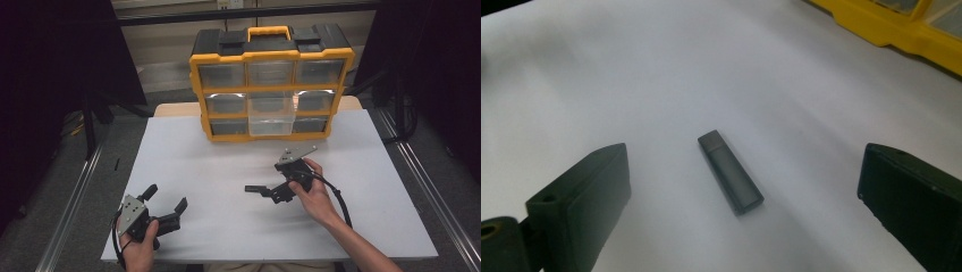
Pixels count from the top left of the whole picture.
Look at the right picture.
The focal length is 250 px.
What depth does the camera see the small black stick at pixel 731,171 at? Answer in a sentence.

From where the picture was taken, the small black stick at pixel 731,171 is about 16 centimetres away.

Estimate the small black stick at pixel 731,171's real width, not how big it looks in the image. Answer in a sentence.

To grasp the small black stick at pixel 731,171, the gripper must open about 2 centimetres.

